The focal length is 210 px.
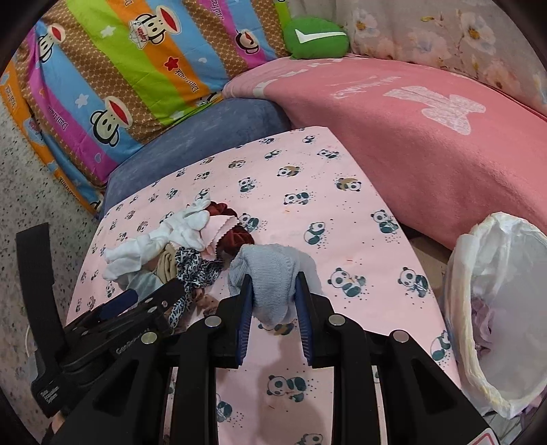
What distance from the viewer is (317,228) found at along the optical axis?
0.246 m

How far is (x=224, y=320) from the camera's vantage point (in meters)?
0.081

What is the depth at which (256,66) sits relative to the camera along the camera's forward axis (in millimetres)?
848

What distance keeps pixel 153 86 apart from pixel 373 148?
0.869m

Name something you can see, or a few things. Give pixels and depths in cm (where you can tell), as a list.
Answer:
- panda-print tabletop (359, 239): 22.0 cm
- striped cushion (112, 78)
- lined bin (478, 260)
- grey knitted sock (265, 274): 11.3 cm

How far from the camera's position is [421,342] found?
13.4 centimetres

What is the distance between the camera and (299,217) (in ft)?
0.866

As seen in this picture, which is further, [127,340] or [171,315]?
[171,315]

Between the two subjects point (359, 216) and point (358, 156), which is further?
point (358, 156)

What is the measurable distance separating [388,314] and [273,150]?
336 mm

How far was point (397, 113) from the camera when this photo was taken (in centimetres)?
29.9

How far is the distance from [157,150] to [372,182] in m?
0.735

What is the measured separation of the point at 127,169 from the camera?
640 millimetres

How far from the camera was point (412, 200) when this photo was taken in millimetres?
359

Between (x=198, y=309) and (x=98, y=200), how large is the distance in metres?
0.972

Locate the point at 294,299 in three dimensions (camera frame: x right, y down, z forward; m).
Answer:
(0.011, 0.037, 0.111)

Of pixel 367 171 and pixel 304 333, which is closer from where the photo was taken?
pixel 304 333

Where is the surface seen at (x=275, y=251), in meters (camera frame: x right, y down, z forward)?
(0.000, 0.012, 0.120)
